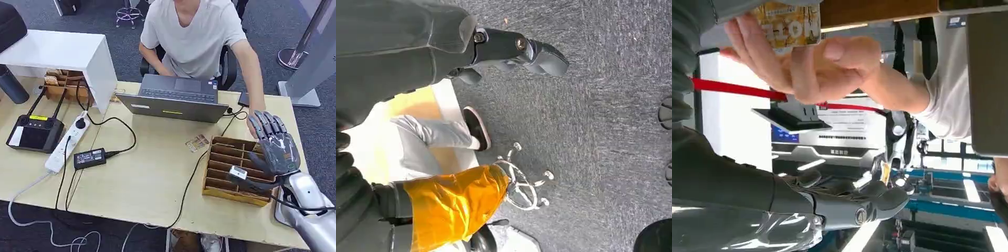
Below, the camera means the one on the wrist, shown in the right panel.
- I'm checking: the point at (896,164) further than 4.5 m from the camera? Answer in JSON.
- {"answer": false}
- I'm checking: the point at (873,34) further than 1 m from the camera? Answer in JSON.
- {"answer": true}
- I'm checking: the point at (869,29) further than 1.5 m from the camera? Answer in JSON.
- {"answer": true}
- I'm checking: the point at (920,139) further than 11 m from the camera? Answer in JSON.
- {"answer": false}
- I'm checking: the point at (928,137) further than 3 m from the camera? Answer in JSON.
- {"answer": true}
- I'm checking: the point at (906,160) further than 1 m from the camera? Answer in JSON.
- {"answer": true}
